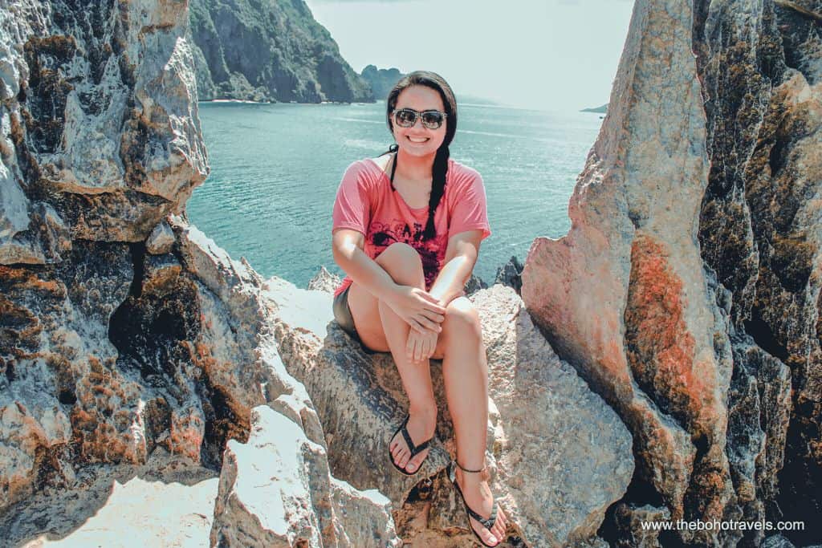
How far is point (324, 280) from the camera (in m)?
4.957
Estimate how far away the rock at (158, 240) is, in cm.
261.9
